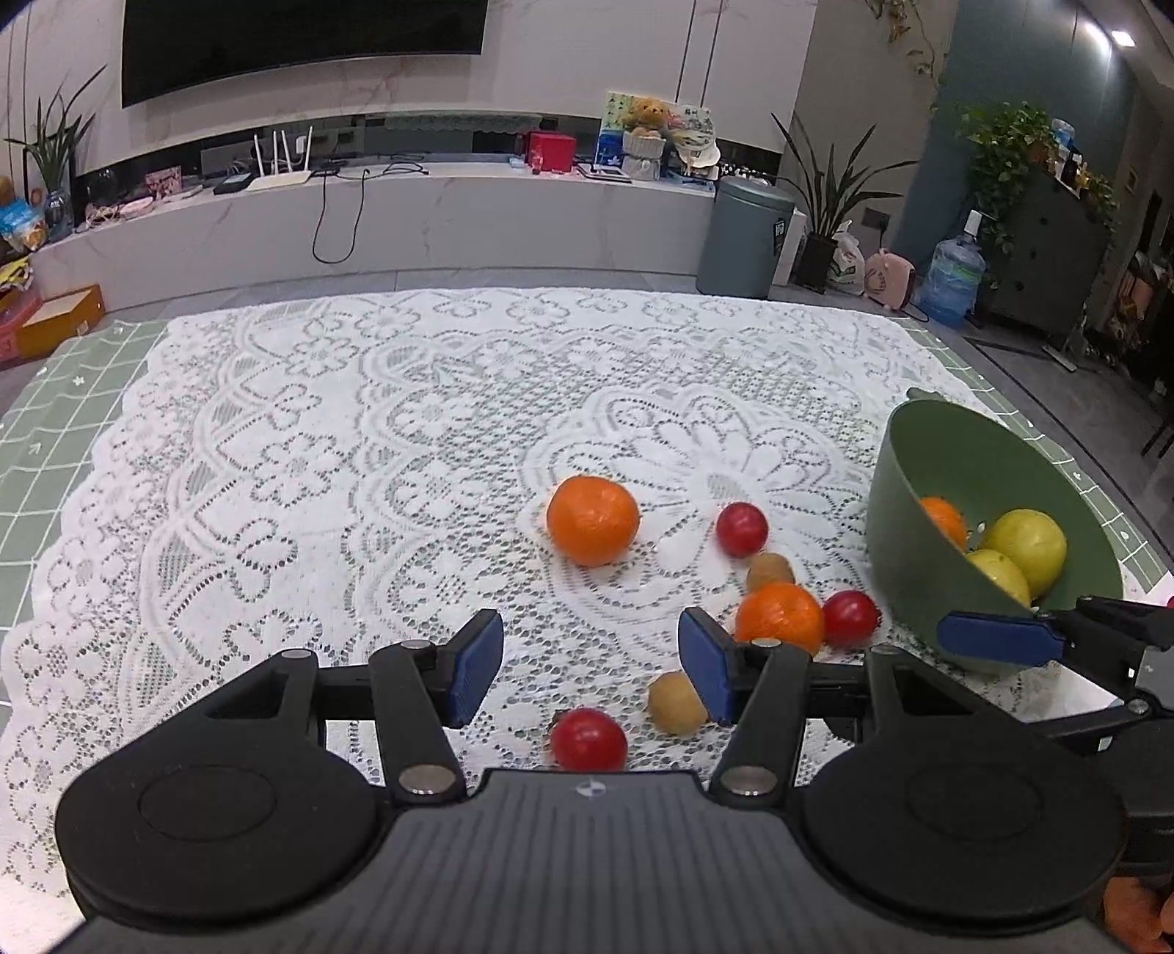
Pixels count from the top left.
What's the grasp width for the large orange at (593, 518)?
4.5 cm
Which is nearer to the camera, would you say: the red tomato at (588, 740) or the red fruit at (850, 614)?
The red tomato
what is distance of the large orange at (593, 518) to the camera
26.4 cm
